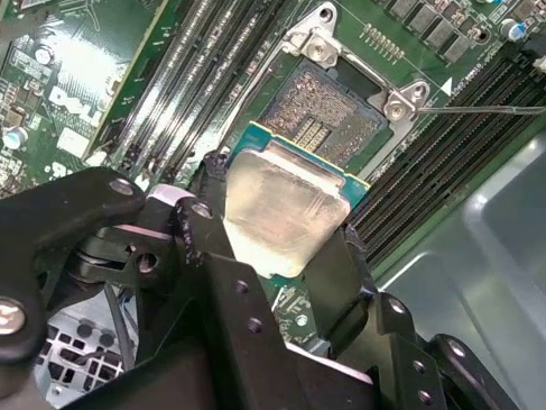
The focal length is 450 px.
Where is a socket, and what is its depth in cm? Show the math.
Position in the image: (332, 102)
Edges: (280, 89), (368, 148)
Size in pixels = sqrt((368 - 280)**2 + (148 - 89)**2) = 106 px
Actual size ~ 5.2 cm
Distance from the camera = focal length * actual size / size in pixels = 450 * 5.2 / 106 = 22.1 cm
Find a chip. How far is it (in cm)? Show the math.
Position in the image: (281, 215)
Edges: (226, 179), (328, 237)
Size in pixels = sqrt((328 - 226)**2 + (237 - 179)**2) = 117 px
Actual size ~ 4.0 cm
Distance from the camera = focal length * actual size / size in pixels = 450 * 4.0 / 117 = 15.4 cm
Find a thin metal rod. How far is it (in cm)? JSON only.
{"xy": [494, 109], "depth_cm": 20.2}
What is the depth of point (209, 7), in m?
0.18
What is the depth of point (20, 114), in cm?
20.9
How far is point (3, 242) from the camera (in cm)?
7.2
